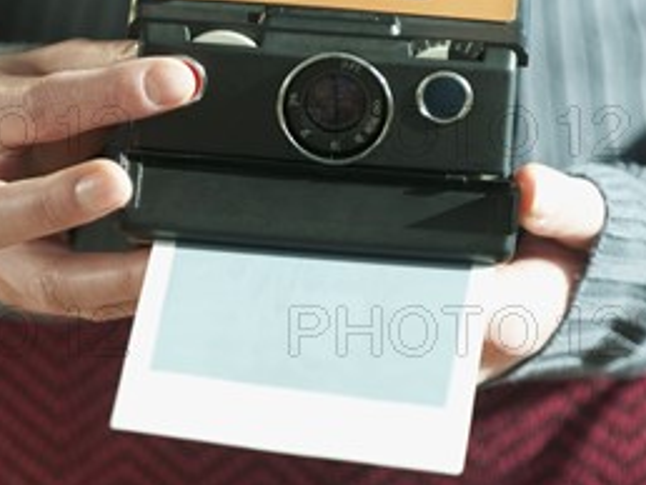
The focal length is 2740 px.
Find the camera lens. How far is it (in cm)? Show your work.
Position in the image: (334, 108)
Edges: (279, 116), (389, 101)
Apparent size = √((389 − 279)² + (116 − 101)²) = 111 px
Real size ≈ 2.9 cm
Depth = focal length × real size ÷ apparent size = 2740 × 2.9 ÷ 111 = 71.6 cm
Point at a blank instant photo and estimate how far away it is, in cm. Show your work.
Position in the image: (306, 358)
Edges: (131, 343), (476, 368)
Apparent size = √((476 − 131)² + (368 − 343)²) = 346 px
Real size ≈ 8.7 cm
Depth = focal length × real size ÷ apparent size = 2740 × 8.7 ÷ 346 = 68.9 cm
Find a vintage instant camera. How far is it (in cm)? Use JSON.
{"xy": [331, 33], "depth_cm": 70.9}
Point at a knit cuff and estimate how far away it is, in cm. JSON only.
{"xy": [622, 278], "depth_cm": 73.4}
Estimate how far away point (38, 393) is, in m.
0.80
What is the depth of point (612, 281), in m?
0.73
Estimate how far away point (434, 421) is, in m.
0.68
